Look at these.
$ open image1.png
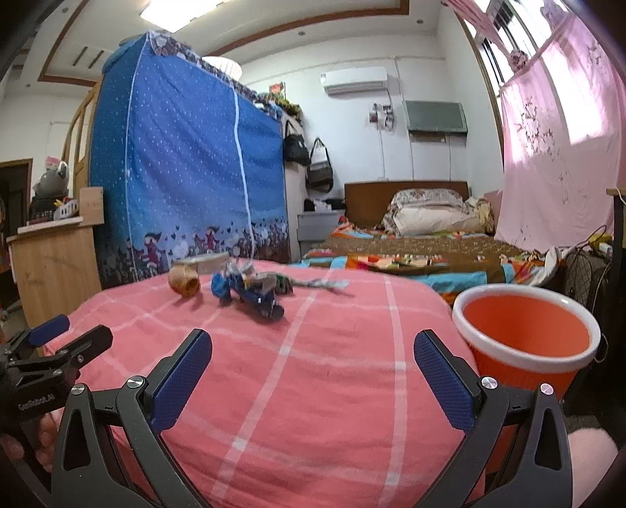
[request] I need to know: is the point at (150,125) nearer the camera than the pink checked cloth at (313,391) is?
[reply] No
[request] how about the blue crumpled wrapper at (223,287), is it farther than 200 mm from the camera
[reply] Yes
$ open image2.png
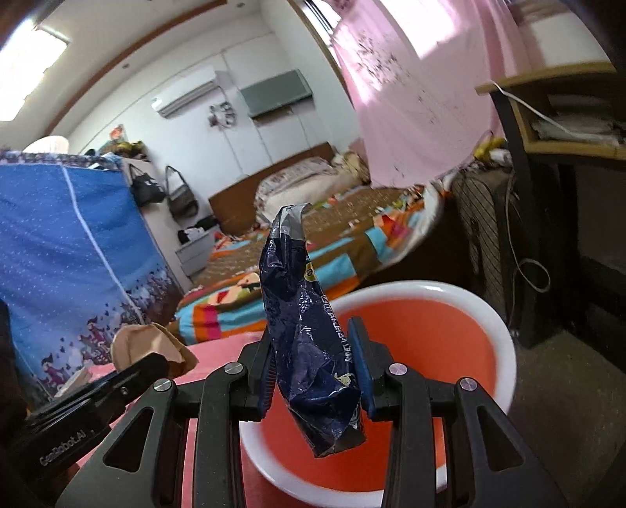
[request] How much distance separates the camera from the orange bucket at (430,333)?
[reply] 274 mm
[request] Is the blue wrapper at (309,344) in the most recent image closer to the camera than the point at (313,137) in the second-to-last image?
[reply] Yes
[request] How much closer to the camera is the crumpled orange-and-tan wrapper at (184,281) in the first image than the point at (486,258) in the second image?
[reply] 210 mm
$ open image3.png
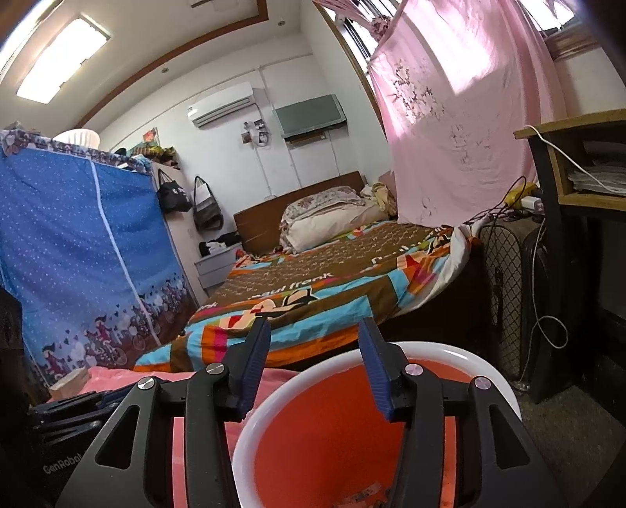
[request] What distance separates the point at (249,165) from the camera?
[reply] 2476 mm
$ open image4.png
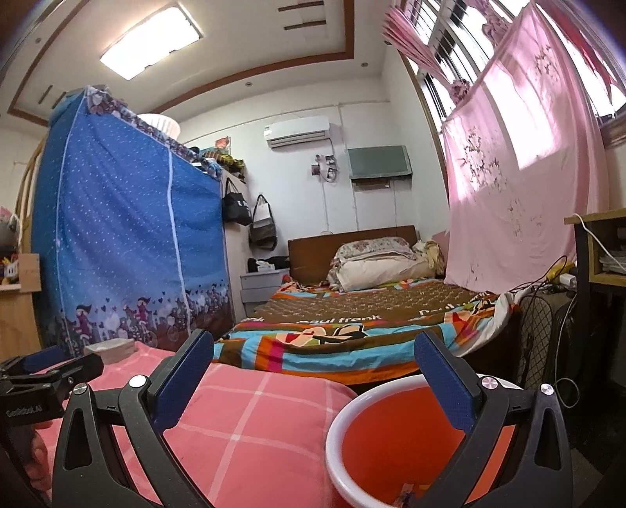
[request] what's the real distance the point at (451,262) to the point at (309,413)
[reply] 1692 mm
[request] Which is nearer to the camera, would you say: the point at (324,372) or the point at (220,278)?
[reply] The point at (324,372)
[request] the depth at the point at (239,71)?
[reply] 2377 mm
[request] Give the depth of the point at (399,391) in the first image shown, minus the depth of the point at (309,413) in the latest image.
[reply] -114 mm
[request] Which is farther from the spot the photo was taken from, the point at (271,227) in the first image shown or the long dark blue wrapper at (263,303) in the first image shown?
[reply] The point at (271,227) in the first image shown
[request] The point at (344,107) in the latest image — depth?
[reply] 2673 mm
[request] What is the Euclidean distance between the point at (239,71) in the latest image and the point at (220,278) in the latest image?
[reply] 2739 mm
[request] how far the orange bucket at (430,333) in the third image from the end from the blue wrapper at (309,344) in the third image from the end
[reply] 244 mm
